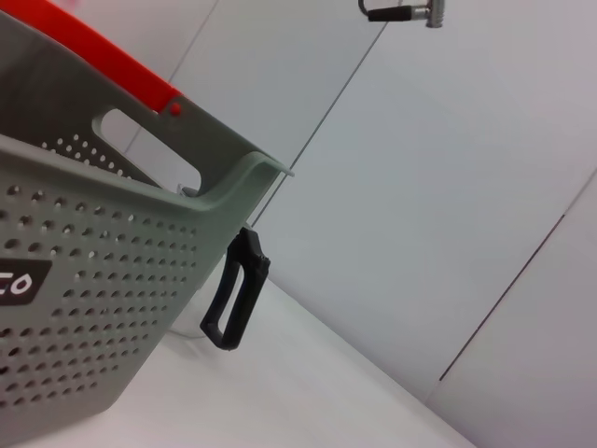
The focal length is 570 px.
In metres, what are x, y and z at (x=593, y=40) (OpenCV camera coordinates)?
(0.418, -0.260, 0.795)

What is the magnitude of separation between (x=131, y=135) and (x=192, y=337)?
0.22 m

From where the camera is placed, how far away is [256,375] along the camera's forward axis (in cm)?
55.7

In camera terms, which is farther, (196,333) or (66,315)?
(196,333)

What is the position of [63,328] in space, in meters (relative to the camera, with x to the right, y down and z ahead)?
(-0.103, 0.045, 0.258)

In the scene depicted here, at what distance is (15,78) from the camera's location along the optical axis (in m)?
0.43

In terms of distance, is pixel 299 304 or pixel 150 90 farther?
pixel 299 304

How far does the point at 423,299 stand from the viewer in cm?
86.9

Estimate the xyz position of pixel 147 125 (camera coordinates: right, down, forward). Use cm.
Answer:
(-10.6, -7.5, 41.8)

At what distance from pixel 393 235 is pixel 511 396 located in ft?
0.94

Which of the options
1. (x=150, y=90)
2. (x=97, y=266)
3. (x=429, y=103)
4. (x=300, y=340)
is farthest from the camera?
(x=429, y=103)

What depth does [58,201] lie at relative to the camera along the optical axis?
0.689ft

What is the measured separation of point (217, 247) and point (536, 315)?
63.2 centimetres

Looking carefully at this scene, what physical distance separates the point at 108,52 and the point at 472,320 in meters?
0.64

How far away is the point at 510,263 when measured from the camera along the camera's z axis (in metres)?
0.83

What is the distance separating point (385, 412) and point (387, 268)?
0.829ft

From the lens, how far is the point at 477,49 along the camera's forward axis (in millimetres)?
850

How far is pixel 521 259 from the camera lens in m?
0.82

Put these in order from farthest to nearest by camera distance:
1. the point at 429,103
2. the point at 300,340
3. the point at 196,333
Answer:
the point at 429,103, the point at 300,340, the point at 196,333

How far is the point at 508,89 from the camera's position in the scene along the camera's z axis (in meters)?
0.83

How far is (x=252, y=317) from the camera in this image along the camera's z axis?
716 millimetres

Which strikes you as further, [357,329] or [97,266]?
[357,329]

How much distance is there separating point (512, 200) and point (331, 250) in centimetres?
28.3
